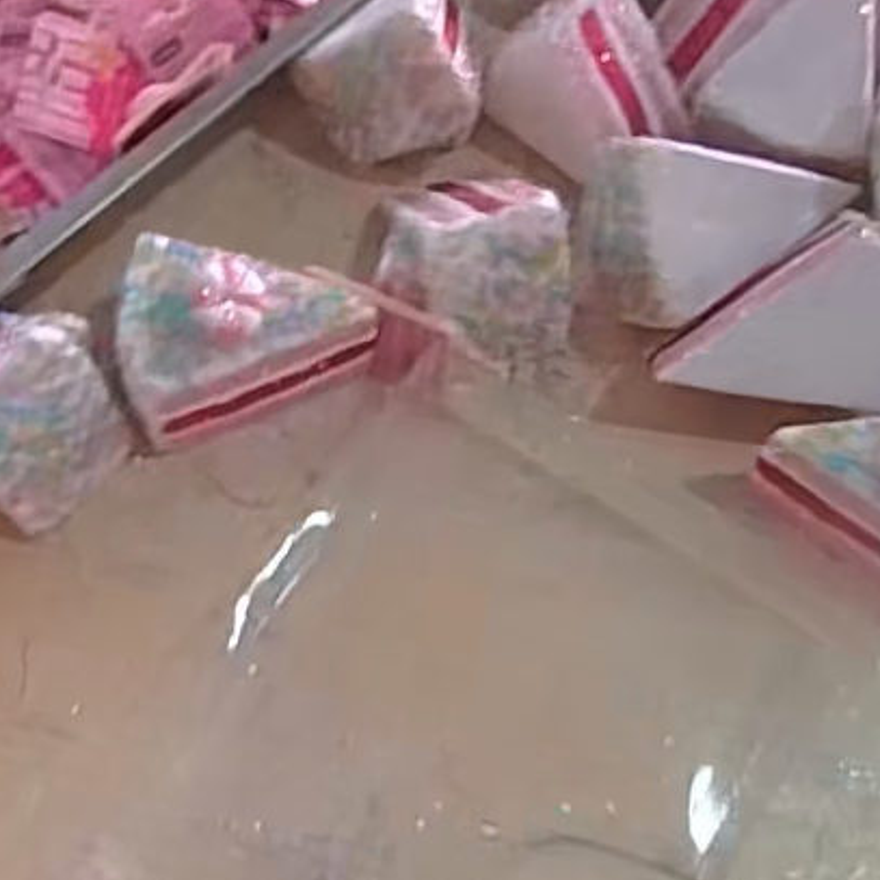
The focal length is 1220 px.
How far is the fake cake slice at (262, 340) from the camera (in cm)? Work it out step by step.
Edge pixels: (110, 340), (376, 340)
Real size ~ 9.4 cm
Size in pixels = 376 - 110 = 266 px
Depth = focal length * real size / size in pixels = 1220 * 9.4 / 266 = 43.1 cm
